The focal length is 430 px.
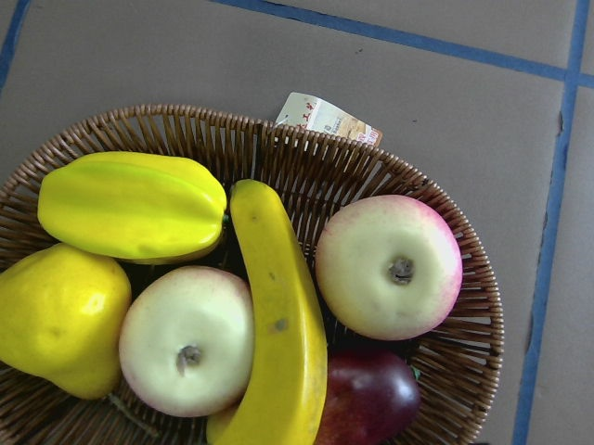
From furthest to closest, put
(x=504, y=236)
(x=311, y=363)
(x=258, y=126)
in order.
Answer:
(x=504, y=236)
(x=258, y=126)
(x=311, y=363)

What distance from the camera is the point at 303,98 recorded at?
30.2cm

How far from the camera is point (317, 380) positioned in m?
0.210

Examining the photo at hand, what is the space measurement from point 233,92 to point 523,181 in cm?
21.6

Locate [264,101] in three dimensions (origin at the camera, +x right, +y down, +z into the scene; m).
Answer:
(-0.024, -0.085, 0.304)

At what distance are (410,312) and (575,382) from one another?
6.65 inches

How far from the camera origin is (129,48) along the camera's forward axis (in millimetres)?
305

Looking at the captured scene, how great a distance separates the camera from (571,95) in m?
0.314

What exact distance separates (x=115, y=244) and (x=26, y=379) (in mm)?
109

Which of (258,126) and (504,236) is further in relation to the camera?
(504,236)

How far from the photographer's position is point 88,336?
215 mm

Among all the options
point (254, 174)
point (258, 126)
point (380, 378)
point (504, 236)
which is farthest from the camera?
point (504, 236)

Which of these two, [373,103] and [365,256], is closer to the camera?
[365,256]

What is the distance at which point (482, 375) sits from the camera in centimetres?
25.2

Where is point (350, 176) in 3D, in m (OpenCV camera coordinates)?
(0.033, -0.028, 0.275)

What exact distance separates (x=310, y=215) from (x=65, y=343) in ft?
0.528

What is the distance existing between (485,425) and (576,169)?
0.626ft

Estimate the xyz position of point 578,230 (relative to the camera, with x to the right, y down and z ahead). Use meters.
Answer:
(0.199, 0.007, 0.304)

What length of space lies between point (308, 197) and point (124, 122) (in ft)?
0.403

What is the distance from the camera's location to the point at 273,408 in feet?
0.646

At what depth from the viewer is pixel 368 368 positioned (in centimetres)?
23.2

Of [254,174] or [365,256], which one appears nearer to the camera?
[365,256]

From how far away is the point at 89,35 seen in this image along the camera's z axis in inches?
12.00
